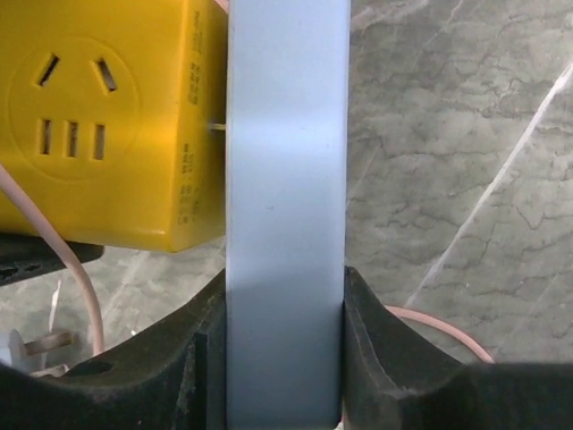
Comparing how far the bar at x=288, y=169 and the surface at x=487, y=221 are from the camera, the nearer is the bar at x=288, y=169.
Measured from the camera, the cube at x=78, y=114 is 0.108 meters away.
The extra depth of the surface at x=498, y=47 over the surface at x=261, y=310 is 0.063 meters.
